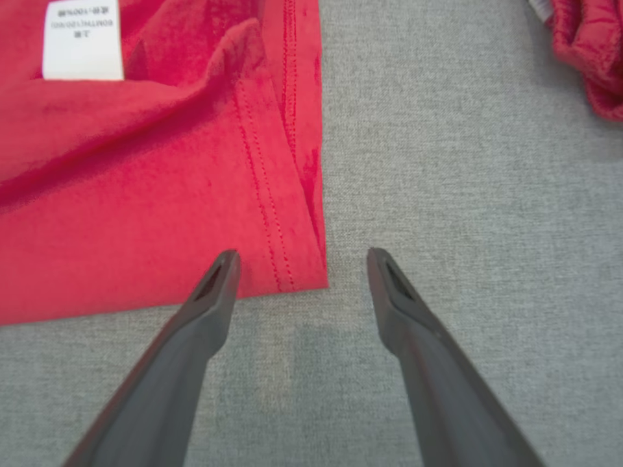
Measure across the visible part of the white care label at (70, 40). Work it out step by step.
True size ~ 2.7 cm
Edges: (44, 40), (120, 40)
Size in the image = 120 - 44 = 76 px
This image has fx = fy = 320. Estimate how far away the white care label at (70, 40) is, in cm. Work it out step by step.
Distance from the camera = focal length * true size / size in the image = 320 * 2.7 / 76 = 11.4 cm
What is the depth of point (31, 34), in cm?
14.3
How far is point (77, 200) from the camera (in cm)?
13.1
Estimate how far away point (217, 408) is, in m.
0.123
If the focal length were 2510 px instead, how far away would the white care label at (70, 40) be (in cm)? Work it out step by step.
Distance from the camera = focal length * true size / size in the image = 2510 * 2.7 / 76 = 89.2 cm
